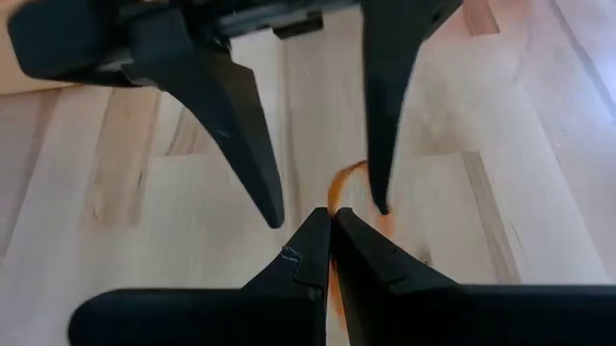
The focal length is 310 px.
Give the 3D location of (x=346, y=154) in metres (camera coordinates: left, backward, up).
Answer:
(-0.026, -0.204, 0.011)

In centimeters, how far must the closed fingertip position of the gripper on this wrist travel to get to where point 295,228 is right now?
8.1

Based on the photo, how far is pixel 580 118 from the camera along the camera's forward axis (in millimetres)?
200

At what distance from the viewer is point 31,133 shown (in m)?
0.236

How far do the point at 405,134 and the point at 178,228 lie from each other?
157 millimetres

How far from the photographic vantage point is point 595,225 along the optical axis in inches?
6.79

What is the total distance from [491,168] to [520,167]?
0.68 inches

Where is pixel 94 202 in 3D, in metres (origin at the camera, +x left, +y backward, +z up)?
(0.140, -0.206, -0.020)

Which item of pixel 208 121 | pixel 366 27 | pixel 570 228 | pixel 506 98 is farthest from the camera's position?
pixel 506 98

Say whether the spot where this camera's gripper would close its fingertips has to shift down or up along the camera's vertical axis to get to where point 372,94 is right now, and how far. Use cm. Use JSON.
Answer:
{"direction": "up", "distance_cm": 4.4}

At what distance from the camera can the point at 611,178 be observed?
0.182 meters

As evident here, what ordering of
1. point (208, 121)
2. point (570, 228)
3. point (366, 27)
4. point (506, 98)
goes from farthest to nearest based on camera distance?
1. point (506, 98)
2. point (570, 228)
3. point (208, 121)
4. point (366, 27)

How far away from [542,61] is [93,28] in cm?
26.7

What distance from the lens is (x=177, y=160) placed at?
21.4cm

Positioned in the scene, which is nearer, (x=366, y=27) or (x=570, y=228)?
(x=366, y=27)

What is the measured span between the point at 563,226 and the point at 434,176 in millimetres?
73

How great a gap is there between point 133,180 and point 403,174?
17.8cm

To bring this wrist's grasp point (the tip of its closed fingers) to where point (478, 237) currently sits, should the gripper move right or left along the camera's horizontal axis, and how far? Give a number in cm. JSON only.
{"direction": "right", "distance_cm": 8.7}

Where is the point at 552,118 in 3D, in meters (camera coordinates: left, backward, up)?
(-0.161, -0.201, 0.035)

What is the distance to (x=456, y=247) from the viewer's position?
6.86 inches

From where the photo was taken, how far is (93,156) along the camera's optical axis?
0.728ft

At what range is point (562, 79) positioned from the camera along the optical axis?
0.213m

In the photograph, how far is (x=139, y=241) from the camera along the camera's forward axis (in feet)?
0.631

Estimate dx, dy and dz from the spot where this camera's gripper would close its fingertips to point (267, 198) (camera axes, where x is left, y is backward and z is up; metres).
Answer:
(0.026, -0.014, 0.008)

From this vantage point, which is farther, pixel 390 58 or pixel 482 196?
pixel 482 196

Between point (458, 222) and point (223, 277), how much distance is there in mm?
139

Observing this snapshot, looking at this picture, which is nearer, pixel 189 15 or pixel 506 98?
pixel 189 15
